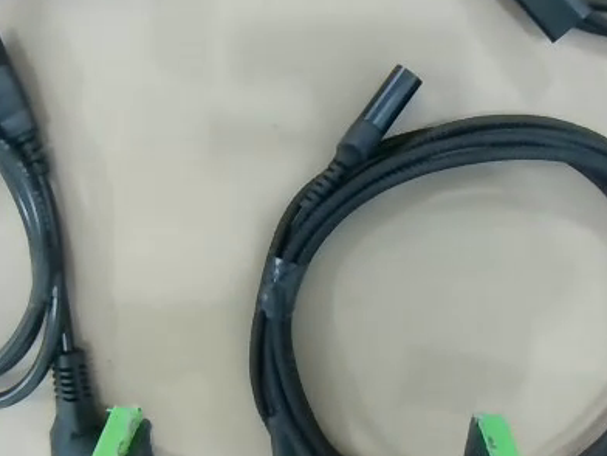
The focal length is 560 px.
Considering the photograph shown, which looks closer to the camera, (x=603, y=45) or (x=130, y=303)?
(x=603, y=45)

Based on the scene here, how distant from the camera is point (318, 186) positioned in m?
0.183

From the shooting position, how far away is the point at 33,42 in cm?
19.6

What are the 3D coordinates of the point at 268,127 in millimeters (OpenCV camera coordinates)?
(-12, -34, 192)

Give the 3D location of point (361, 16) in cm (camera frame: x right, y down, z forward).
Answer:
(1.8, -7.2, 18.3)

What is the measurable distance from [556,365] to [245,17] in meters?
0.171

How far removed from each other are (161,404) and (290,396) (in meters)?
0.059

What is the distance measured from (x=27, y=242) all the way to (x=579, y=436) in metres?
0.236

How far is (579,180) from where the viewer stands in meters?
0.183

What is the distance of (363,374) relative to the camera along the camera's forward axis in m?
0.203

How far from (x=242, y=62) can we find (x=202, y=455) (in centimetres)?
15.2

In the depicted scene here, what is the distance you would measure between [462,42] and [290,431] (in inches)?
5.87

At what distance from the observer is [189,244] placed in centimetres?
20.2

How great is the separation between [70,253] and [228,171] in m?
0.071

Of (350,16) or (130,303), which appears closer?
(350,16)

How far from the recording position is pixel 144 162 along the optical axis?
198 millimetres

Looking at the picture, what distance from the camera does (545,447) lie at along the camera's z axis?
200mm

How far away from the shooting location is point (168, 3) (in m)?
0.189

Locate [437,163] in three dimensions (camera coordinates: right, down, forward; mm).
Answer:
(42, -21, 174)

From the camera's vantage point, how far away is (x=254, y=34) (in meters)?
0.188
